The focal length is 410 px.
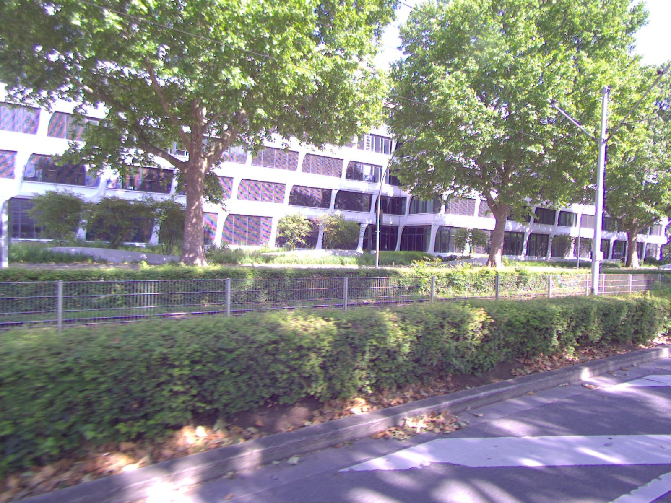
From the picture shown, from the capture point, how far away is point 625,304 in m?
6.89

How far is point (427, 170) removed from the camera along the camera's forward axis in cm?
3571

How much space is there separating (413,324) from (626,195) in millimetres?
49745

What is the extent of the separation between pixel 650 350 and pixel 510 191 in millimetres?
31815

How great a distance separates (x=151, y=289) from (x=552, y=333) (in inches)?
321

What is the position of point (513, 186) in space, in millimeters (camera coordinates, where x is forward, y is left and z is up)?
(32408, -13721, 4845)

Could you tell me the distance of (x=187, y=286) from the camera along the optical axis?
32.6 ft

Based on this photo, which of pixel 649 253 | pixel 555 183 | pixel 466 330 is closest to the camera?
pixel 466 330

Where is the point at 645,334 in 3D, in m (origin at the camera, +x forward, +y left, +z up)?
(7.61, -5.57, -1.43)

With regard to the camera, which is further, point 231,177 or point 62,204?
point 231,177

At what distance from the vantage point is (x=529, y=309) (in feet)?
17.8

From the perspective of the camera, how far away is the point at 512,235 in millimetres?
56579

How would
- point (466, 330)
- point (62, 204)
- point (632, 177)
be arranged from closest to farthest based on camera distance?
point (466, 330), point (62, 204), point (632, 177)

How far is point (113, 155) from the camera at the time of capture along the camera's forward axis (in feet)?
64.8

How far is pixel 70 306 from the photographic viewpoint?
849 cm

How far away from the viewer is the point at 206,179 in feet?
71.6

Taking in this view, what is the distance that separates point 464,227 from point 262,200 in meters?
21.3

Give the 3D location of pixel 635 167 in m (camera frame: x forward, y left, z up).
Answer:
(41.48, -29.36, 7.87)

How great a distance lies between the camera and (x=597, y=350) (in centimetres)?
645

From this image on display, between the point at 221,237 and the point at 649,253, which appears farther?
the point at 649,253

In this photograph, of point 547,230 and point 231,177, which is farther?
point 547,230

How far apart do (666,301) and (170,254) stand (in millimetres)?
23547

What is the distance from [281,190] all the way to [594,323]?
39.6m
